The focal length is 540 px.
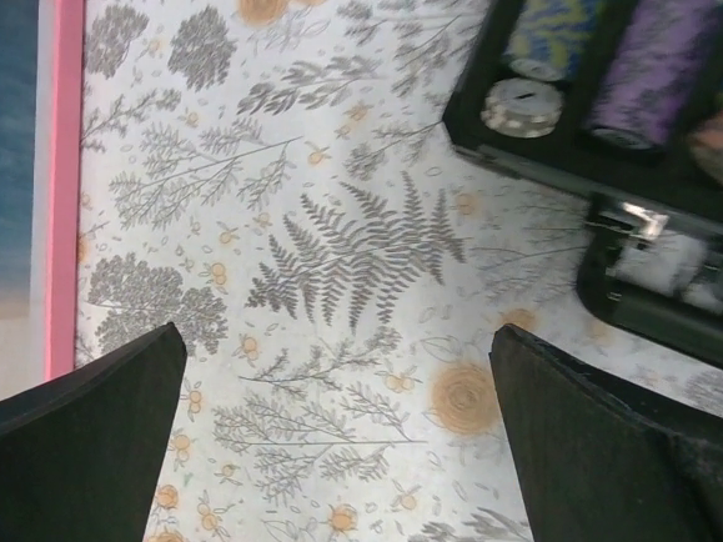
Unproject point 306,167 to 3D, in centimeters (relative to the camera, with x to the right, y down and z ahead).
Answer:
(-3.9, -7.2, 37.6)

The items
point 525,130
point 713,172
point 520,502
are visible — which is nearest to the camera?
point 713,172

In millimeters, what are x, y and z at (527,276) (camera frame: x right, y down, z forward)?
(100, 3, 331)

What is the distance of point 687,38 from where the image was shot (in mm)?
250

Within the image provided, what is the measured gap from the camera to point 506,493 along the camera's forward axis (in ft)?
1.087

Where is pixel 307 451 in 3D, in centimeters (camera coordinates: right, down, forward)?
(-3.7, 12.4, 36.9)

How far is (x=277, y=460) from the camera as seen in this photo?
0.375m

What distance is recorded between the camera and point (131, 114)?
42.0cm

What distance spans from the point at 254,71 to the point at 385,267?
17.4 centimetres

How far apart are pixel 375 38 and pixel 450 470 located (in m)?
0.287

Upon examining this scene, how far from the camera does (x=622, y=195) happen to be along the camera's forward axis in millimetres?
269

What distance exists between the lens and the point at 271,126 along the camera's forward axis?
1.261 ft

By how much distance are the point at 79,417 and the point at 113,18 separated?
441 mm

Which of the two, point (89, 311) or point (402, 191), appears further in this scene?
point (89, 311)

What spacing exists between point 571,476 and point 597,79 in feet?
0.763

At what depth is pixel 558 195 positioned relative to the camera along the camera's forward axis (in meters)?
0.328

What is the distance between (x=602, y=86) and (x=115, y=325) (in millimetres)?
372

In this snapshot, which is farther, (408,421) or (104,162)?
(104,162)

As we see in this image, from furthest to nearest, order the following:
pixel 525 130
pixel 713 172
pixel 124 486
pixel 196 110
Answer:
pixel 196 110 → pixel 525 130 → pixel 713 172 → pixel 124 486

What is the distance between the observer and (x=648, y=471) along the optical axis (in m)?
0.075

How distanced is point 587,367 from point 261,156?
0.318 meters

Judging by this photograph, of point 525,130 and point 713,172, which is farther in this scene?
point 525,130

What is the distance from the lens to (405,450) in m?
0.350
